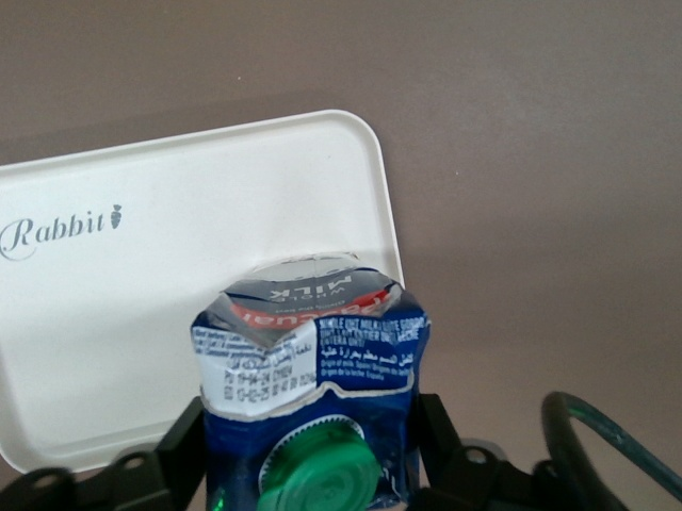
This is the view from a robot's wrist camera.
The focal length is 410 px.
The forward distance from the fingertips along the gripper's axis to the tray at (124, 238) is 132 millimetres.
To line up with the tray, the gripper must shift left.
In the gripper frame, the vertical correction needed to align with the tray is 58 millimetres up.
